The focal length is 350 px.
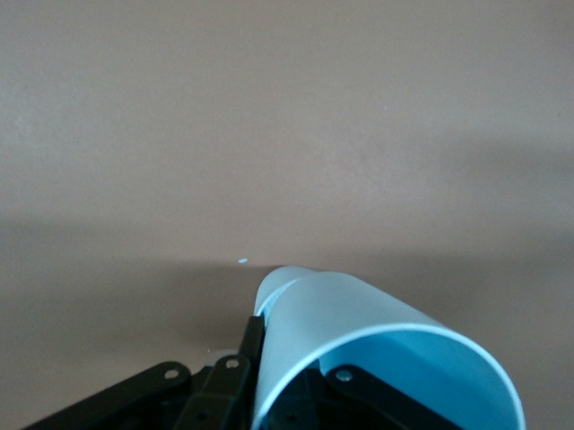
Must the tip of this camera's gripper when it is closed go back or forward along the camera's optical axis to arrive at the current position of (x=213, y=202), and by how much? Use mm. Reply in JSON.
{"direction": "forward", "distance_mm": 115}

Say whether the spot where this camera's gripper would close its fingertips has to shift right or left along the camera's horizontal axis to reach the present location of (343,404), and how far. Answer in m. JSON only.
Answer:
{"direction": "right", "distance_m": 0.027}

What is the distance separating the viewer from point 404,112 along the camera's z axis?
11.75 inches

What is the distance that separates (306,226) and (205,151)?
0.332ft

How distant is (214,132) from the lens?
0.275 m

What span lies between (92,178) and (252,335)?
0.197 m

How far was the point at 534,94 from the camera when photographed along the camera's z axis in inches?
12.45

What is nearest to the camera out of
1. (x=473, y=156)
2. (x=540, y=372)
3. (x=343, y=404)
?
(x=343, y=404)

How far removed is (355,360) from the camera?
0.166 m

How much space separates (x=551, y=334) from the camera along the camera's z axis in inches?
13.34

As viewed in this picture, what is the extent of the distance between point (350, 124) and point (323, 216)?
0.081 metres

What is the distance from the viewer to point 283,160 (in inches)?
11.24

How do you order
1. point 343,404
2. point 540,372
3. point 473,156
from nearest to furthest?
1. point 343,404
2. point 473,156
3. point 540,372

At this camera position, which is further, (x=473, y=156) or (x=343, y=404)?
(x=473, y=156)

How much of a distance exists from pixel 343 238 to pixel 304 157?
7.7 cm

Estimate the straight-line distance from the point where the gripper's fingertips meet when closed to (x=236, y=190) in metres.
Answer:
0.148

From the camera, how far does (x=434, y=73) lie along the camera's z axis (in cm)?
30.0

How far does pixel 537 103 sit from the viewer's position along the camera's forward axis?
0.317 meters

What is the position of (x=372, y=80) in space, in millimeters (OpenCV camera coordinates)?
(70, -117, 292)

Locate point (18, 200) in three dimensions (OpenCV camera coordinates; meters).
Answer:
(-0.202, -0.014, 0.256)

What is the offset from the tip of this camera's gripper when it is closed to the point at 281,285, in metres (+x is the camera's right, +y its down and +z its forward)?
(0.004, -0.016, 0.080)

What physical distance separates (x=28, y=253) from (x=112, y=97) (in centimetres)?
13.4

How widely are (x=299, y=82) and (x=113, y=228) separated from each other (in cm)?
18.8

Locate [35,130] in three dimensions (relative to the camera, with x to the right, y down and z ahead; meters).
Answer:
(-0.188, -0.066, 0.254)

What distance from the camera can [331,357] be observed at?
0.158 m

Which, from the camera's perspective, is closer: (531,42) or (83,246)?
(83,246)

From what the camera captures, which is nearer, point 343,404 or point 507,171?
point 343,404
